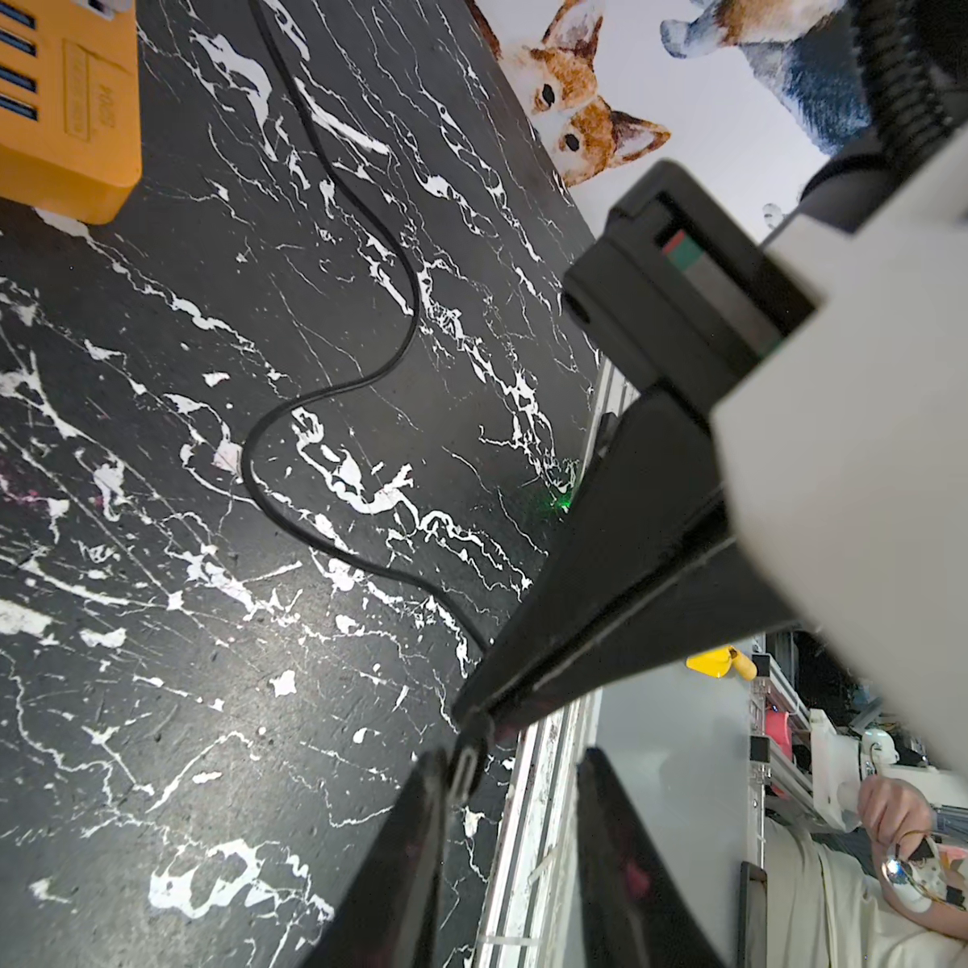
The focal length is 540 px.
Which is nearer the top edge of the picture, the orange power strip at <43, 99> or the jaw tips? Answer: the orange power strip at <43, 99>
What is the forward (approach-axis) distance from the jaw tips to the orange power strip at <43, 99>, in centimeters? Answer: 15.5 cm
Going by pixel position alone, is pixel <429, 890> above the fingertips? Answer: no
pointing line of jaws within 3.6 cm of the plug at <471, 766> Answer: yes
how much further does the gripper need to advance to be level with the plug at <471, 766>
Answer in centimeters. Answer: 1.1 cm
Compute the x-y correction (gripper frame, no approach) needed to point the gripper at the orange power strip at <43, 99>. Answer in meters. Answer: left by 0.161 m and up by 0.111 m
